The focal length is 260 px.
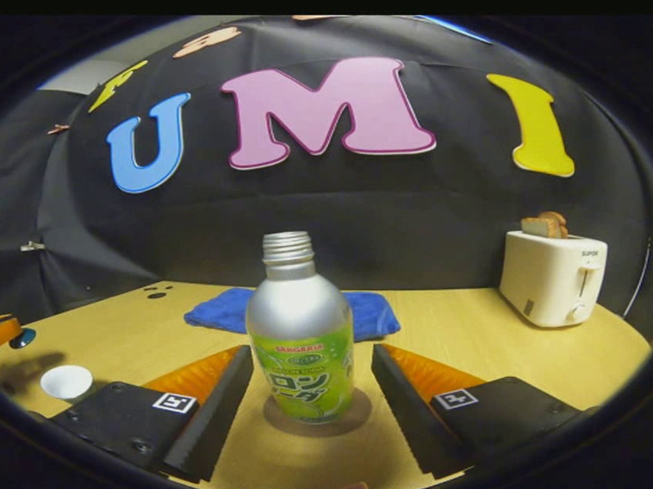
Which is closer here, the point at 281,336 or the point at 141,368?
the point at 281,336

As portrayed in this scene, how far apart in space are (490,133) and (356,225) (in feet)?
1.103

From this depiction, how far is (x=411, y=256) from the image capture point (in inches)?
17.83

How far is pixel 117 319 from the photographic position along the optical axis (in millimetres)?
382

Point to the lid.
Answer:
(22,337)

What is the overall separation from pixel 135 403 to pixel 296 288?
0.346ft

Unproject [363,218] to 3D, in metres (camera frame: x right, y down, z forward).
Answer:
(0.068, -0.055, 0.443)

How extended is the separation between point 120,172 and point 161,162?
147 millimetres

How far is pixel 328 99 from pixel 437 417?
483 mm

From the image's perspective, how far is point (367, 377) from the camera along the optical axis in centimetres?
23.1

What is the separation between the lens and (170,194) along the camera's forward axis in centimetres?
47.4

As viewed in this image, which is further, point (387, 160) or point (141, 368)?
point (387, 160)

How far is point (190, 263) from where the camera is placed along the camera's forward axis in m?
0.537

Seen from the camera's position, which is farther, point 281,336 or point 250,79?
point 250,79

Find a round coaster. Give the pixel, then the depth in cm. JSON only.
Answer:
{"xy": [345, 424], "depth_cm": 16.0}

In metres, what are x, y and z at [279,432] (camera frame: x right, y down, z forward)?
(-0.037, 0.184, 0.153)

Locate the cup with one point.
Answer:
(67, 382)

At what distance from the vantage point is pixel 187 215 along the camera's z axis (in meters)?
0.498

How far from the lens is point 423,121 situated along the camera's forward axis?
36.1 cm

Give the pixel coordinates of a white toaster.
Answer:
(553, 278)

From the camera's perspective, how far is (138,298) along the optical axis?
0.507m
